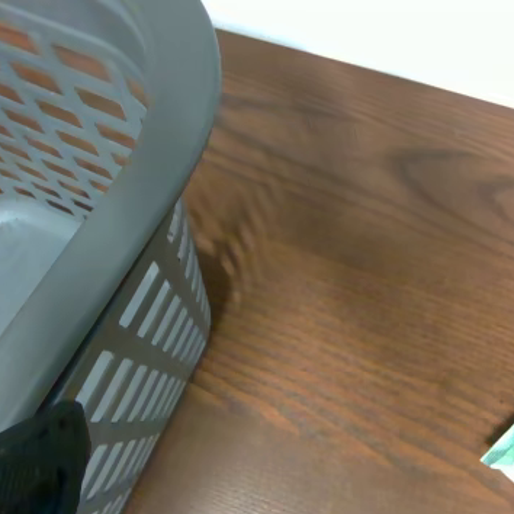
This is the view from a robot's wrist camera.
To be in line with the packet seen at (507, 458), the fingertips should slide 15.1 cm right.
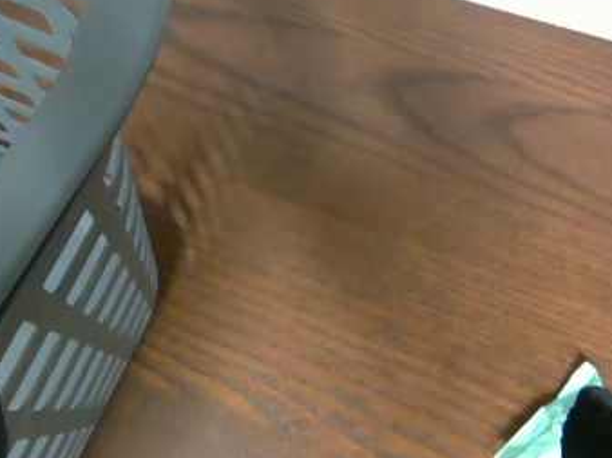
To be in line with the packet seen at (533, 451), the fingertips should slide 15.4 cm right.
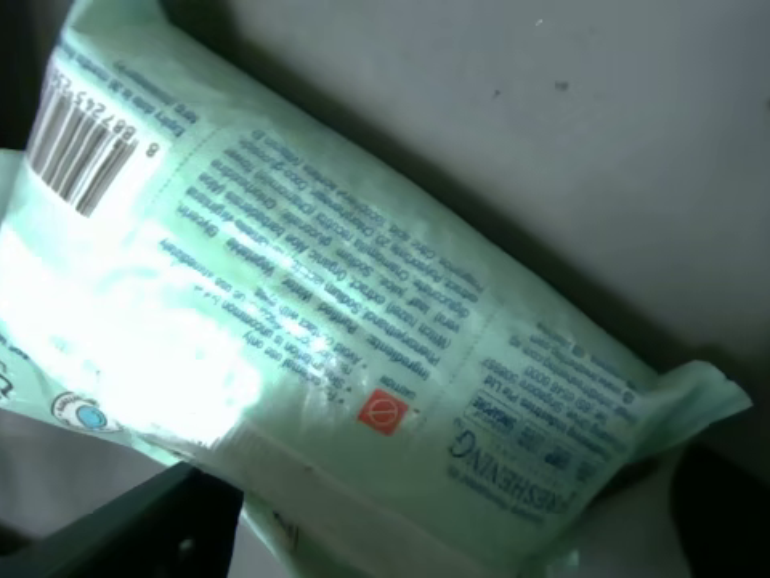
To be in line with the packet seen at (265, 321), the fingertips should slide 2.6 cm left.
